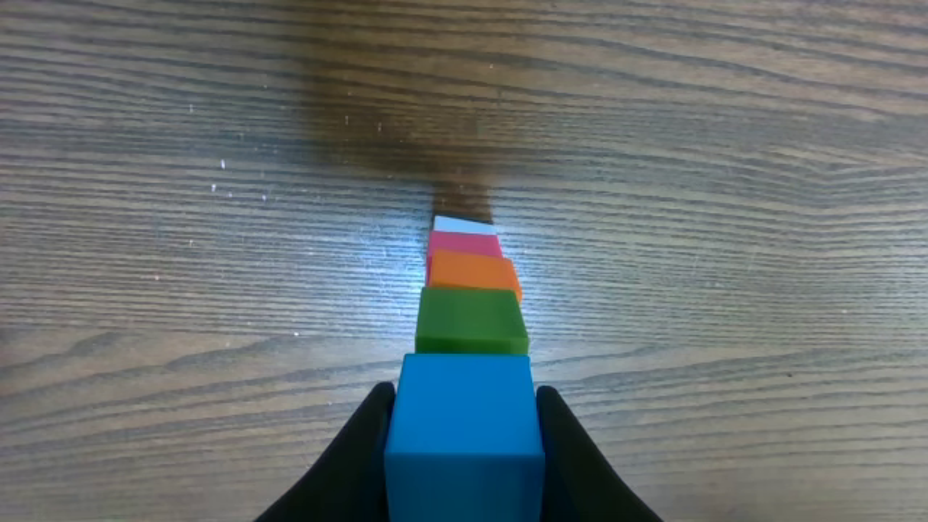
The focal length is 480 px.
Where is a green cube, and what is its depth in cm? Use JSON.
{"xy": [471, 324], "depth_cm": 11.6}
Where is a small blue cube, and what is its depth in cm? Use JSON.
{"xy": [466, 454], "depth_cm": 7.4}
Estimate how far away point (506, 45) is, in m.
0.179
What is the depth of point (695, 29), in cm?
17.9
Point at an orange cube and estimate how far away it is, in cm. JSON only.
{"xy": [461, 270], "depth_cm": 14.5}
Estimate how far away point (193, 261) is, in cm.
20.6
